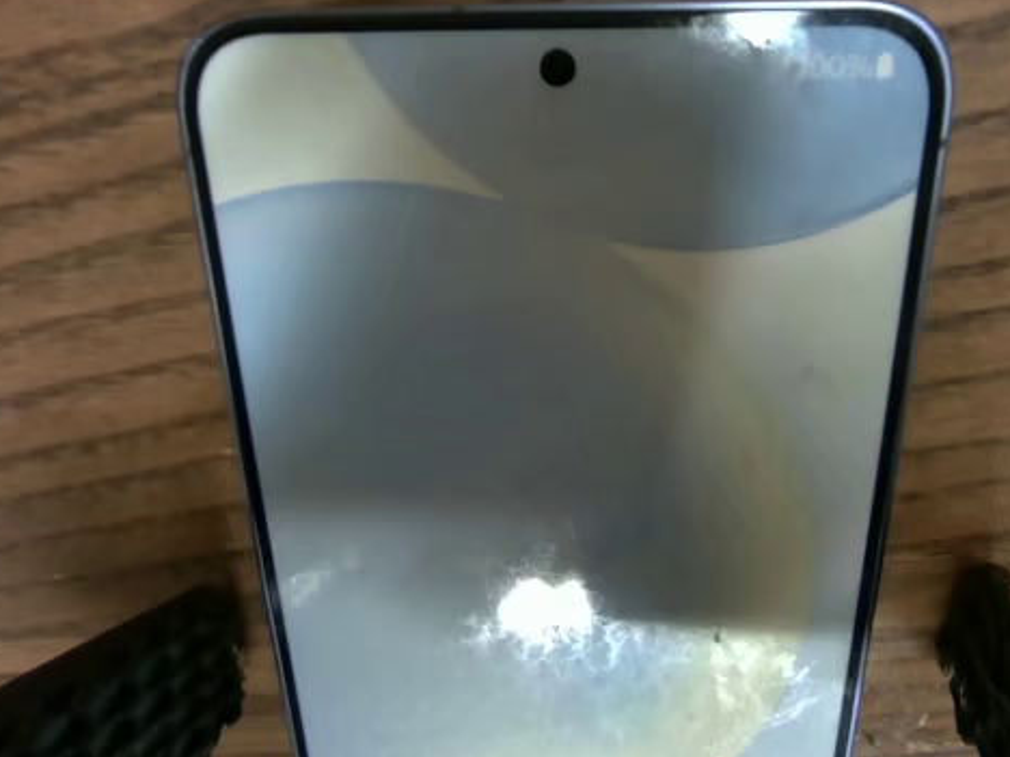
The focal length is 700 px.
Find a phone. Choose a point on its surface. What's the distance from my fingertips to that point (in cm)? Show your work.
Where the fingertips would meet: pixel (566, 624), depth ≈ 9.5 cm
Phone: pixel (564, 214), depth ≈ 7.4 cm
Ahead = object depth − fingertip depth = 7.4 − 9.5 = -2.1 cm
Right of the fingertips ≈ 0.0 cm
Down from the fingertips ≈ -5.1 cm
Total distance = √(ahead² + right² + down²) = √((-2.1)² + 0.0² + (-5.1)²) = 5.5 cm
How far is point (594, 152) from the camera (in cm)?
7.2
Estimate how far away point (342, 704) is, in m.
0.094
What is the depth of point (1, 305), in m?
0.084
